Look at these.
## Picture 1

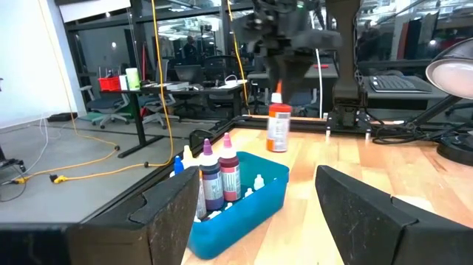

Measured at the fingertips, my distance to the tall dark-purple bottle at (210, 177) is 228 millimetres.
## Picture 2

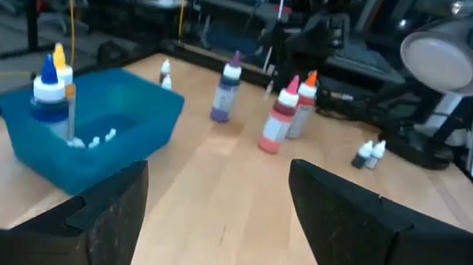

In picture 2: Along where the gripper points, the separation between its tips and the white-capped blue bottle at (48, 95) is 165 millimetres.
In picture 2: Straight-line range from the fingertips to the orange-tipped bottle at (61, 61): 250 millimetres.
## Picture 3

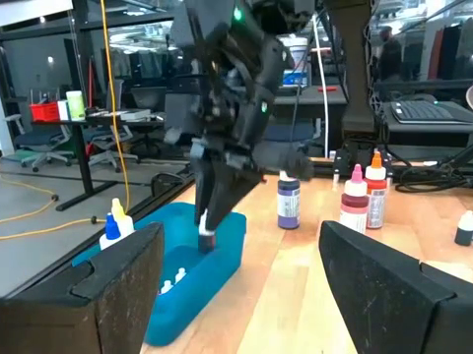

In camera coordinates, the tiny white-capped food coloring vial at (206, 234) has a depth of 346 millimetres.
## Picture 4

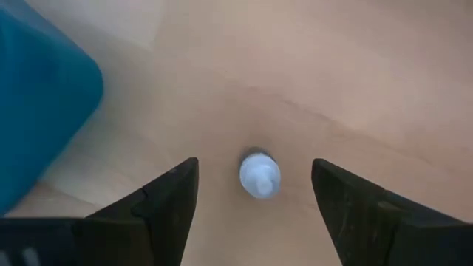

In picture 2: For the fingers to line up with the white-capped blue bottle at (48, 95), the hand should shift 148 millimetres to the left.
